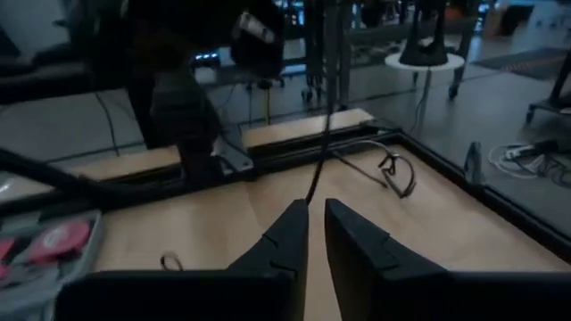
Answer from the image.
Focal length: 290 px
side shift to align with the puck at (62, 241)	287 mm to the left
forward gap from the gripper tips along the gripper's axis to the puck at (62, 241)	199 mm
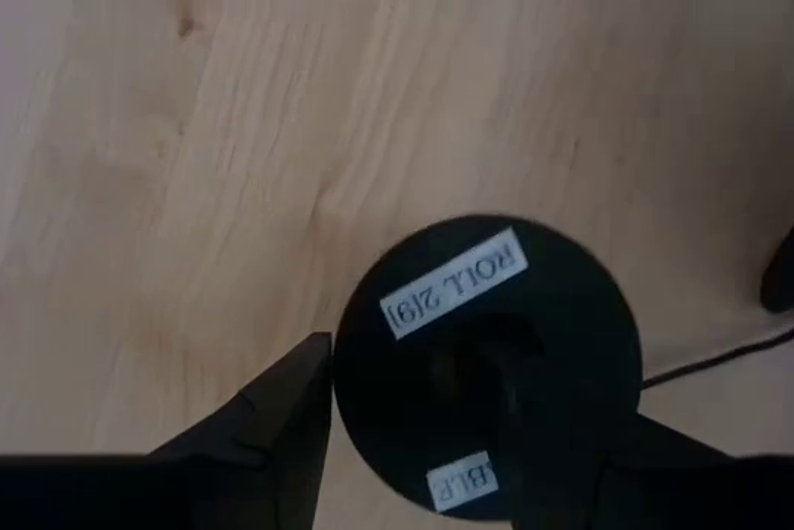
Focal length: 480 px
side shift to align with the small round black spool	25 mm to the right
